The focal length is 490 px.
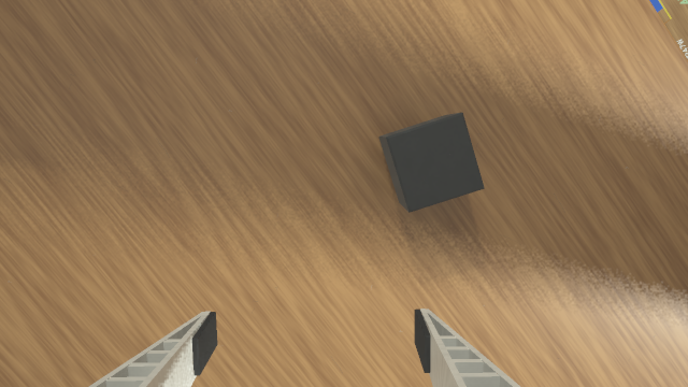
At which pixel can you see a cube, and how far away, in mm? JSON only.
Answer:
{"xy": [431, 161], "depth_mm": 248}

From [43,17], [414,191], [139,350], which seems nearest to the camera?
[414,191]

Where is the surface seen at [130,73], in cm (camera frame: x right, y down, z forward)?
(-12.2, -6.9, 27.9)

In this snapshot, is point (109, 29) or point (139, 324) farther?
point (139, 324)

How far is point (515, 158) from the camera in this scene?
11.42 inches

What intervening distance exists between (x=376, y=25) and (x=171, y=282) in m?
0.195

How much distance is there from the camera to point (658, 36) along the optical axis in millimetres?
283

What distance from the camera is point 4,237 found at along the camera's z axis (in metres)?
0.289

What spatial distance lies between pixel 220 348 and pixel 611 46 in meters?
0.295

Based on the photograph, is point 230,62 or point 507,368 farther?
point 507,368

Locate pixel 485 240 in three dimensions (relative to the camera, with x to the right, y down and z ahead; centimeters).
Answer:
(8.6, 2.8, 29.6)

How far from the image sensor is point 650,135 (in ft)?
0.952

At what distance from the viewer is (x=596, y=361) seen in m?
0.307

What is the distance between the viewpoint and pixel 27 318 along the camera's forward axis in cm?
29.5

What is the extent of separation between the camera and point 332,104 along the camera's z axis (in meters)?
0.284

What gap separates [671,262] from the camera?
0.985ft
